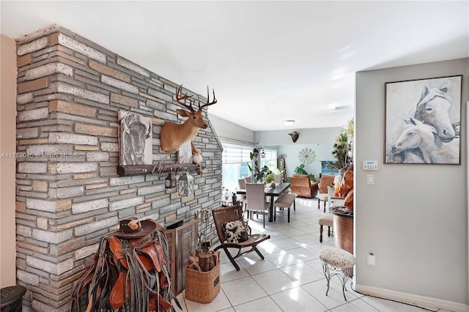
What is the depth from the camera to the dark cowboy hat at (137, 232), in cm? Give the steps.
Edges: (119, 228), (156, 228)
Real size across the view ≈ 26.9 cm
Apparent size = 156 − 119 = 37 px
Focal length ≈ 220 px
Distance from the camera = focal length × real size ÷ apparent size = 220 × 26.9 ÷ 37 = 159.9 cm
